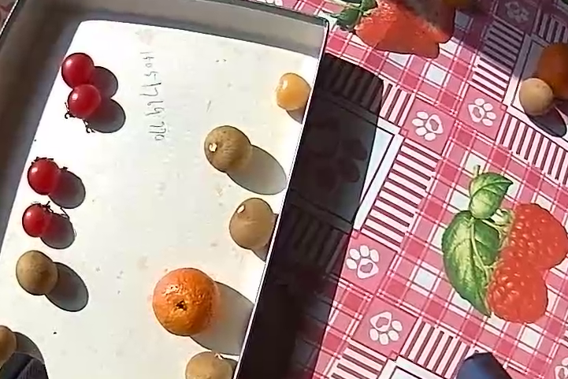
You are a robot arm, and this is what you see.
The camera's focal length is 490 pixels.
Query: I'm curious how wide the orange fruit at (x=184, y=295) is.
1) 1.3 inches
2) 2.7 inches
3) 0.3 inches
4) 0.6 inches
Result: 1) 1.3 inches
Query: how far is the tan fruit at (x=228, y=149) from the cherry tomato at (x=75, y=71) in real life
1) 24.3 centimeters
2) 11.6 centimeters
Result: 2) 11.6 centimeters
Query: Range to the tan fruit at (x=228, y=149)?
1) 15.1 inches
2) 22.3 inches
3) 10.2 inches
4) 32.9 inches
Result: 3) 10.2 inches
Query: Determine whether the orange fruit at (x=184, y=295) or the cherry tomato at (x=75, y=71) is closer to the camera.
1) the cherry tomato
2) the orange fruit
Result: 2) the orange fruit
